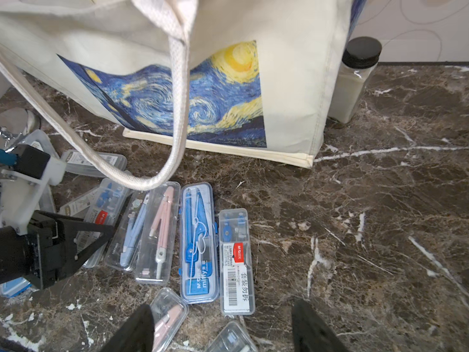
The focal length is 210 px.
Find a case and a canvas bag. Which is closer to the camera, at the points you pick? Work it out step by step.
Case: pixel (200, 290), depth ≈ 26.9 cm
Canvas bag: pixel (249, 91), depth ≈ 21.6 cm
Depths: 21.6 < 26.9
Answer: canvas bag
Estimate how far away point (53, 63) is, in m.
0.253
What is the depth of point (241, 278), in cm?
26.2
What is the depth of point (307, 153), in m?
0.302
